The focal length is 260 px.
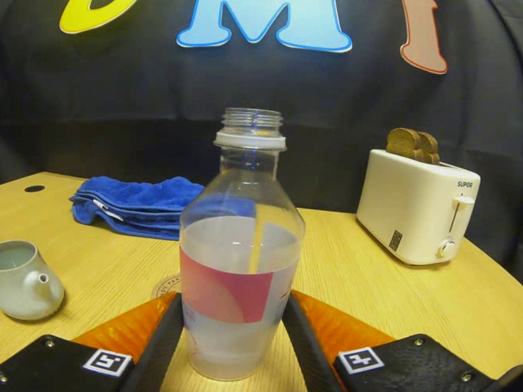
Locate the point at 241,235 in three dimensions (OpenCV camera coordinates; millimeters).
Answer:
(-8, 18, 100)

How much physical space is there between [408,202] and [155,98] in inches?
20.62

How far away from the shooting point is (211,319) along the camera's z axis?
10.7 centimetres

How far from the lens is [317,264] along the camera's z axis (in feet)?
1.062

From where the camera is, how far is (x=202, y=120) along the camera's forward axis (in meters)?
0.481

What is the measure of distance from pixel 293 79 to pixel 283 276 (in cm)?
45.1

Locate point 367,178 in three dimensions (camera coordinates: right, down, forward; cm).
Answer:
(20.9, -3.8, 46.3)

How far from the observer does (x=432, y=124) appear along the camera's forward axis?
0.452 metres

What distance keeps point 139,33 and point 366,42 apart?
0.503 metres

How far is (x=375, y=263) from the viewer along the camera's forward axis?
330 millimetres

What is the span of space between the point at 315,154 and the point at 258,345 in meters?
0.433

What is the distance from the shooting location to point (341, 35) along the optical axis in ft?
1.312

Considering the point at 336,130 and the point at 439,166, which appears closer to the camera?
the point at 439,166

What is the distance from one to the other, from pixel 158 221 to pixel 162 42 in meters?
0.435

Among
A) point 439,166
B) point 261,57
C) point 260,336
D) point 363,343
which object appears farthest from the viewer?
point 261,57

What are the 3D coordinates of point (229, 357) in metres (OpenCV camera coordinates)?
(-0.015, 0.106, 0.117)

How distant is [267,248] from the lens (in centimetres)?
10.2

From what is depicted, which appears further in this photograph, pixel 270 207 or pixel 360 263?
pixel 360 263

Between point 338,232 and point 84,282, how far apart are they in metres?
0.401

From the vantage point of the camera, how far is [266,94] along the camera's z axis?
17.91 inches

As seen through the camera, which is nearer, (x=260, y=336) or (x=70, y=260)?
(x=260, y=336)

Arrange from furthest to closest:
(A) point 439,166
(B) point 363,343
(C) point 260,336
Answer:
1. (A) point 439,166
2. (C) point 260,336
3. (B) point 363,343

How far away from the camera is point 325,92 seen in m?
0.448
